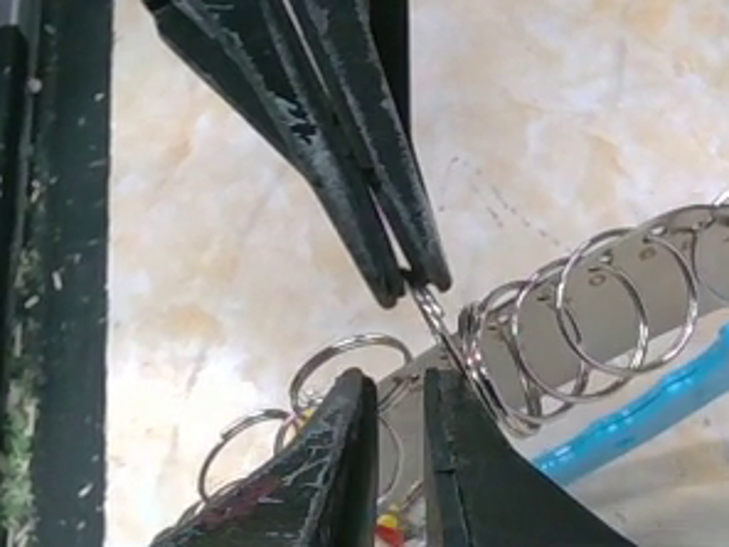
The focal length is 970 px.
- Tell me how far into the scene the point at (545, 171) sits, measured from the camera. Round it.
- approx. 33 cm
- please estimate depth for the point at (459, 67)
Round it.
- approx. 36 cm
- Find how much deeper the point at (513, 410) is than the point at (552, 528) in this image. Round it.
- approx. 9 cm
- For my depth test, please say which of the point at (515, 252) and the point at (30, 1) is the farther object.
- the point at (30, 1)
